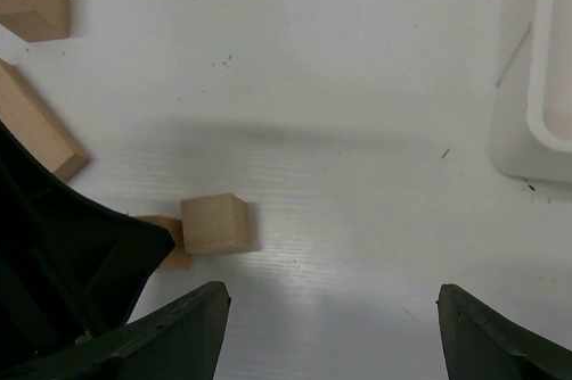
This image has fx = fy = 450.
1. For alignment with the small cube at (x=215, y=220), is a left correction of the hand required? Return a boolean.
true
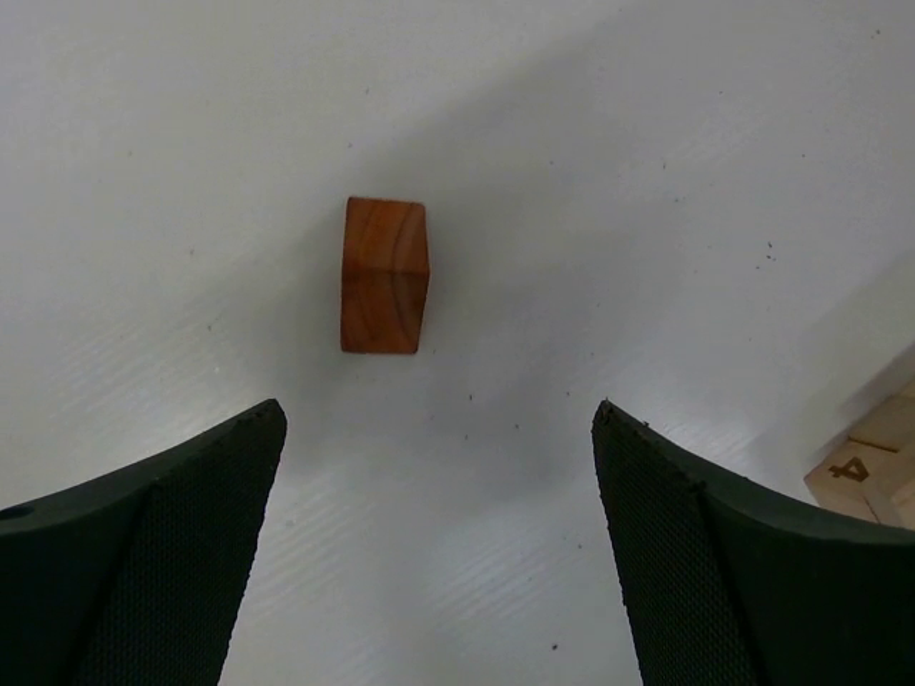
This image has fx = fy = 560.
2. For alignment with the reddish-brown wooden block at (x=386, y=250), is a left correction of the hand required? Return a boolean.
true
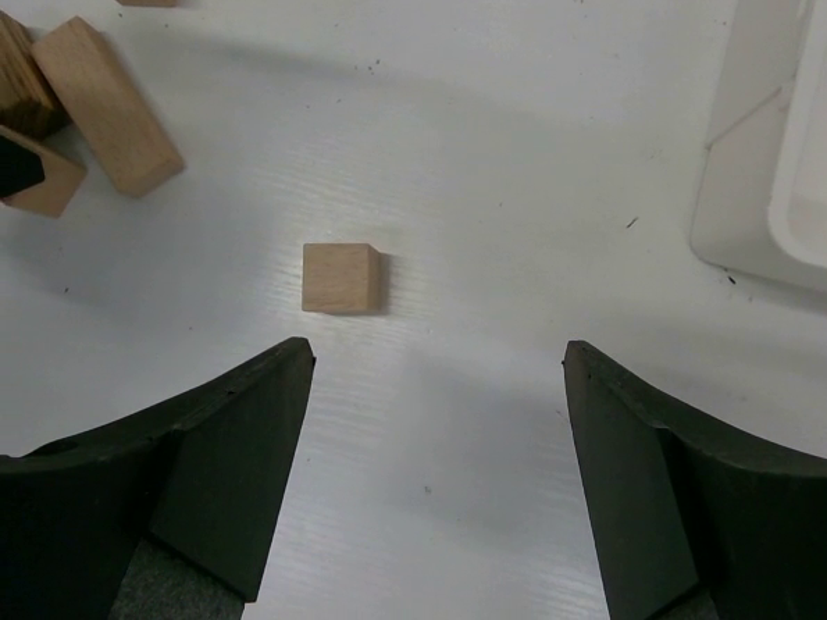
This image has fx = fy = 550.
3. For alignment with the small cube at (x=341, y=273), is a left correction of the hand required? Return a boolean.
true
